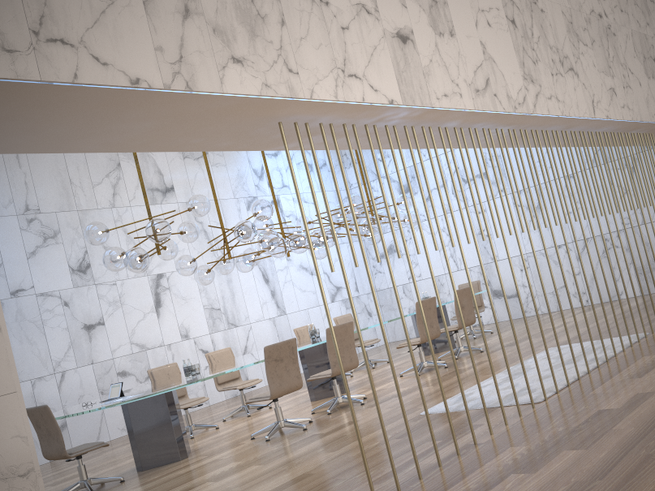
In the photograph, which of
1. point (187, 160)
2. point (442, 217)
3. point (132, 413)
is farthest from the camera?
point (442, 217)

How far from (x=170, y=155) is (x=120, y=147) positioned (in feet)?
30.9

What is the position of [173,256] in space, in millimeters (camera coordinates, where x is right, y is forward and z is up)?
(-1974, 9308, -138)

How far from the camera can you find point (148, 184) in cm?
1311

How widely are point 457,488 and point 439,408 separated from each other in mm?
2664

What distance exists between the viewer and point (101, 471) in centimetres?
858

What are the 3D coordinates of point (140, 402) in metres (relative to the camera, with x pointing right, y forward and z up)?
(-2.04, 7.89, -1.72)

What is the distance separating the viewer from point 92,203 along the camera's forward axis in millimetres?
12227

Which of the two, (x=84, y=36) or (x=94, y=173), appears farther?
(x=94, y=173)

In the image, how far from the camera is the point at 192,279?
13.3 m

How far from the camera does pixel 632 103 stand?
8.68 m

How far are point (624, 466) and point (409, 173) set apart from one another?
489 inches

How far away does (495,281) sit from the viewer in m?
14.8

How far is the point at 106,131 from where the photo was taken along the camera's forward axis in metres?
4.05

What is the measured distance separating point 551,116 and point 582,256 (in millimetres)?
7267

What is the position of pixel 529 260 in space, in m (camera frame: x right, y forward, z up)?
(4.05, 14.27, -0.29)

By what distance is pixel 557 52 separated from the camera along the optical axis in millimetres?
7315

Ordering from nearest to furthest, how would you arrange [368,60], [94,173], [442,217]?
[368,60] → [94,173] → [442,217]

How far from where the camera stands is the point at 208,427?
9663 millimetres

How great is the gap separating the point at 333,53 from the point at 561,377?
401 centimetres

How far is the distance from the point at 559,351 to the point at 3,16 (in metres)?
5.23

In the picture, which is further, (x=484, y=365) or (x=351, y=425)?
(x=484, y=365)
